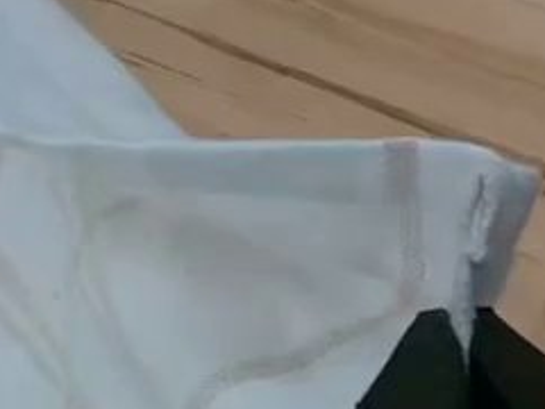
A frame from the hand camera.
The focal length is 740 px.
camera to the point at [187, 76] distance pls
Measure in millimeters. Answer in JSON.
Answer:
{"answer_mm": 365}
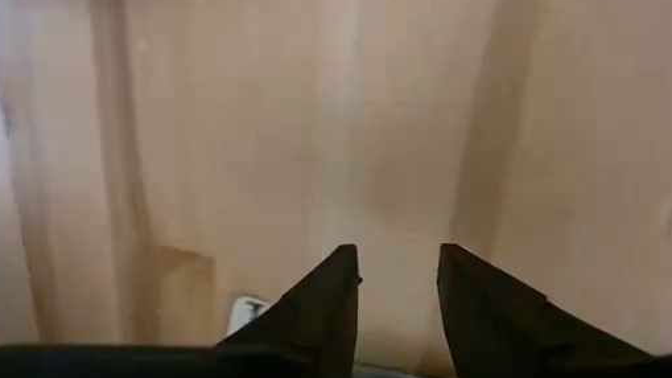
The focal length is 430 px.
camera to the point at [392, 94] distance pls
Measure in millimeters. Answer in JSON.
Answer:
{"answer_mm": 114}
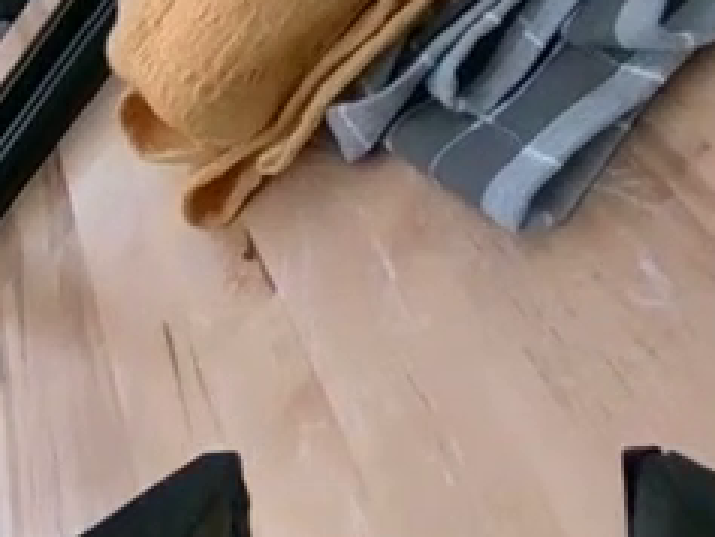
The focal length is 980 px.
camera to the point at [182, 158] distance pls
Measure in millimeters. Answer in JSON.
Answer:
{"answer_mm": 380}
